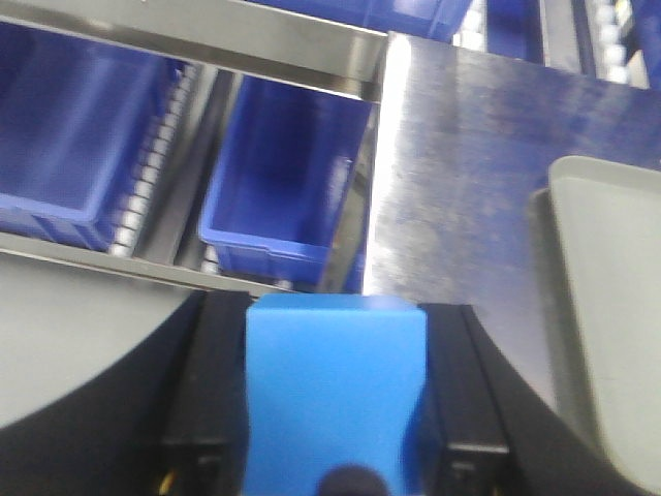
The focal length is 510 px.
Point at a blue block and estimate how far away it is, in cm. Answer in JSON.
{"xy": [336, 361], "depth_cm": 9.4}
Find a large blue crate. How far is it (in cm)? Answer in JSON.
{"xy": [276, 193], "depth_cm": 102.7}
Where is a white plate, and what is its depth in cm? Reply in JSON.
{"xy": [606, 202], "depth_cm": 40.1}
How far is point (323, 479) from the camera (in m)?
0.090
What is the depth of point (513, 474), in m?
0.071
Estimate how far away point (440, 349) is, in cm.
9.7
